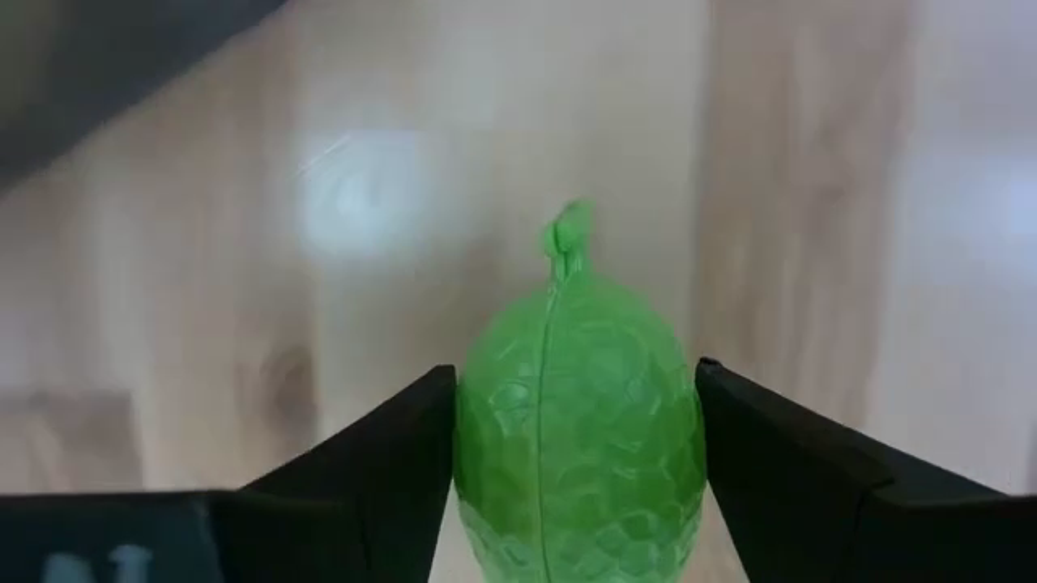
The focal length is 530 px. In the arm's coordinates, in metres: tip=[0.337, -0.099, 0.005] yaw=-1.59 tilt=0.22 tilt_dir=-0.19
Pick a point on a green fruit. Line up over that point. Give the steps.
Green fruit: at (579, 425)
Where the gripper would land: (572, 388)
Gap right in the image ~ -0.003 m
Gap up in the image ~ 0.005 m (as if seen from straight overhead; perspective puts the point's pixel below the landing spot)
Image right, in the arm's axes = (cos(yaw), sin(yaw)) = (cos(-1.59), sin(-1.59)) = (-0.019, -1.000)
Image up, in the arm's axes = (-sin(yaw), cos(yaw)) = (1.000, -0.019)
Move = gap right * image right + gap up * image up = -0.003 * (-0.019, -1.000) + 0.005 * (1.000, -0.019) = (0.005, 0.003) m
New position = tip + move = (0.337, -0.099) + (0.005, 0.003) = (0.342, -0.096) m
Length of the move = sqrt(0.005**2 + 0.003**2) = 0.006 m
Lined up already (within 0.02 m)? 0.006 < 0.02, so yes
